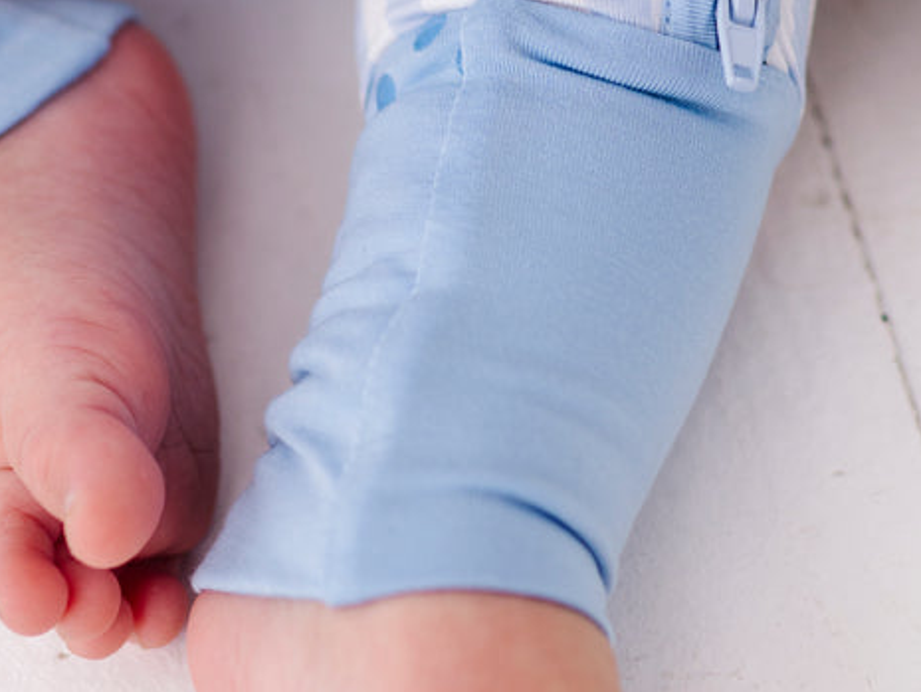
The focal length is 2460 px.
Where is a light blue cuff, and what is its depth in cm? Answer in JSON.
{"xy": [511, 312], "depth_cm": 30.5}
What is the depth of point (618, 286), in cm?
31.1
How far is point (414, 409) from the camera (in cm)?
29.9
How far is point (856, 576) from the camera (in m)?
0.34
